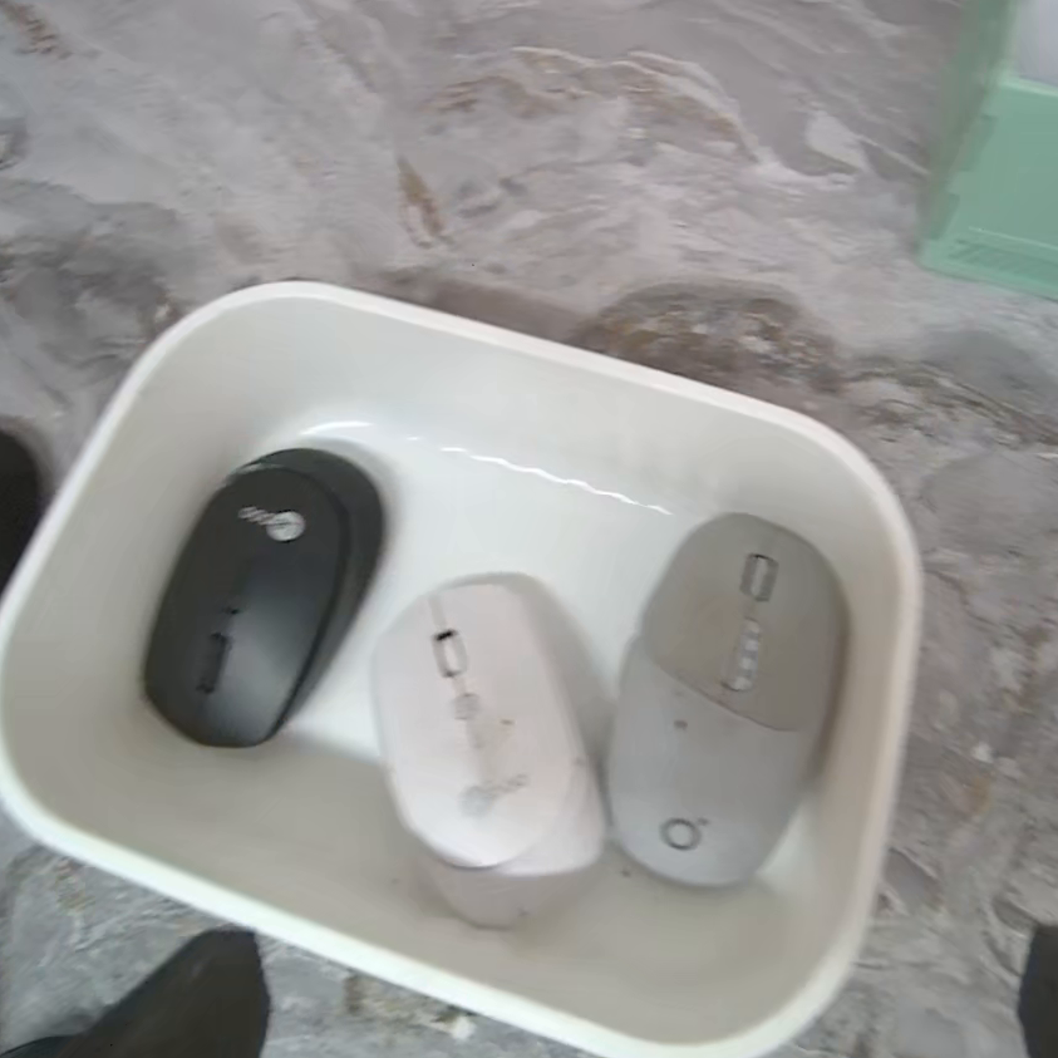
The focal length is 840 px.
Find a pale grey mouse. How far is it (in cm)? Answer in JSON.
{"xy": [743, 626], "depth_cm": 26.5}
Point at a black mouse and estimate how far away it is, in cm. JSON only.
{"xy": [284, 544], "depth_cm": 27.7}
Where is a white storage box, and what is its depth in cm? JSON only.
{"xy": [551, 459], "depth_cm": 31.8}
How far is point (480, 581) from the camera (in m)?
0.30
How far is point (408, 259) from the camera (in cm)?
35.8
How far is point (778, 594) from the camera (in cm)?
27.3
